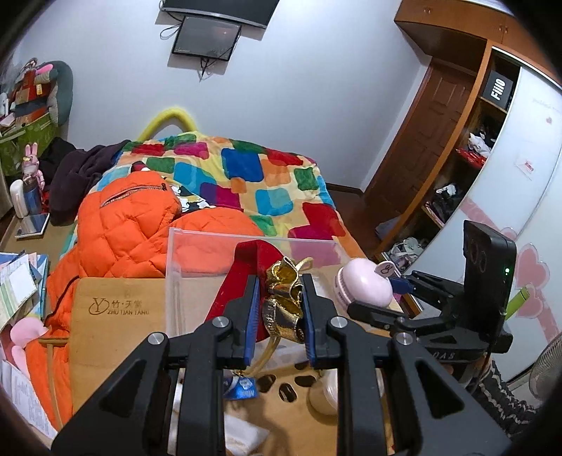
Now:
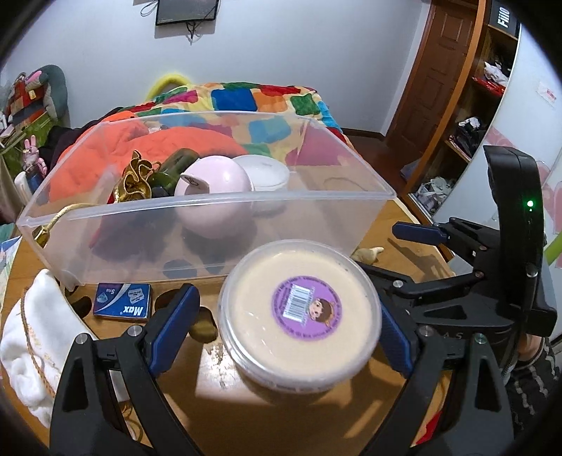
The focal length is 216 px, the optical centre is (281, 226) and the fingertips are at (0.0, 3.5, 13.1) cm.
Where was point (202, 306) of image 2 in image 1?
[284, 382]
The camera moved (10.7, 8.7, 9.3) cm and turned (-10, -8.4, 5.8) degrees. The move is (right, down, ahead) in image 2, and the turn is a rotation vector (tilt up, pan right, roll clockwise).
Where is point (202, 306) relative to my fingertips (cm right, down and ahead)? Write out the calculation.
Same point in image 1: (284, 382)
Lens distortion: too large to triangulate
Estimated depth ~ 13.3 cm
Right of the camera ~ -5.4 cm
Down from the camera ~ 5.5 cm
From the fingertips = (right, down, depth) - fingertips = (-5.4, 5.5, 13.3) - (0.0, 3.5, 13.1) = (-5.4, 2.0, 0.2) cm
Would the fingertips close on that exact spot? no
